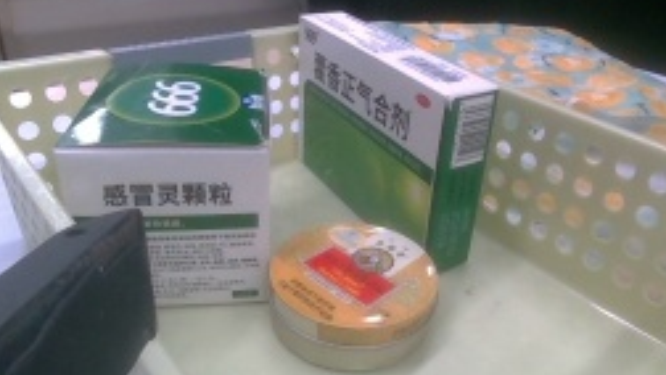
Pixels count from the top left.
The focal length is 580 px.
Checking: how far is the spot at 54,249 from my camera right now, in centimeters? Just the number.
7.9

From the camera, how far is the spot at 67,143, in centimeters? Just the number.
21.1

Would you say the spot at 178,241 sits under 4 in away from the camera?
No.

